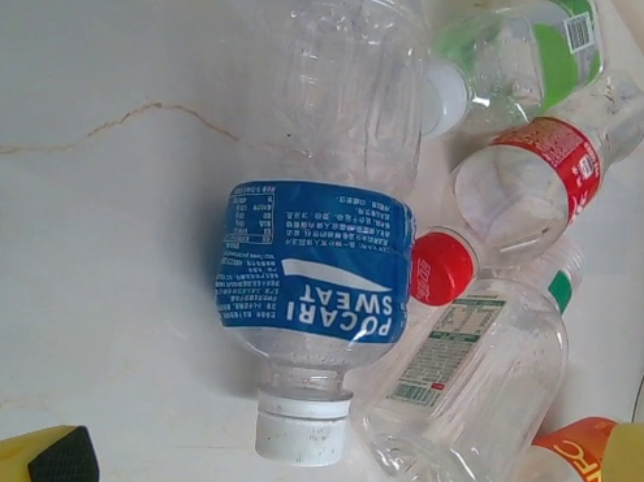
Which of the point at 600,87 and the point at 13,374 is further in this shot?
the point at 600,87

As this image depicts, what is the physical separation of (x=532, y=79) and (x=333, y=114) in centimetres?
12.8

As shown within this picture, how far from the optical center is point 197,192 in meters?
0.185

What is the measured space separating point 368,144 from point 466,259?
7.7cm

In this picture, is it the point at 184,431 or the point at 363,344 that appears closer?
the point at 363,344

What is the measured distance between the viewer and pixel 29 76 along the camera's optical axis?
0.152 m

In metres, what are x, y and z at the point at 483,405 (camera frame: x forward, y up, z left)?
(0.206, -0.068, -0.067)

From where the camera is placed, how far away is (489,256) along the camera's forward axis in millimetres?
239

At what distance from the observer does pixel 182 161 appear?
182 mm

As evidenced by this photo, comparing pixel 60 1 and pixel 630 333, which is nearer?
pixel 60 1

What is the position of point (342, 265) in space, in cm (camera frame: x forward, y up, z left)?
(15.1, -0.7, -0.6)

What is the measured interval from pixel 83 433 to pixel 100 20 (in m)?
0.131

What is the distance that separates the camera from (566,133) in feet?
0.860

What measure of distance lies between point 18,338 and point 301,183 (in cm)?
9.2

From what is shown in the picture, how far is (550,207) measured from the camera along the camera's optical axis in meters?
0.240

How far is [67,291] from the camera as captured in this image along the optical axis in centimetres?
15.5

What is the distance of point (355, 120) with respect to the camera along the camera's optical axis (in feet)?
0.537

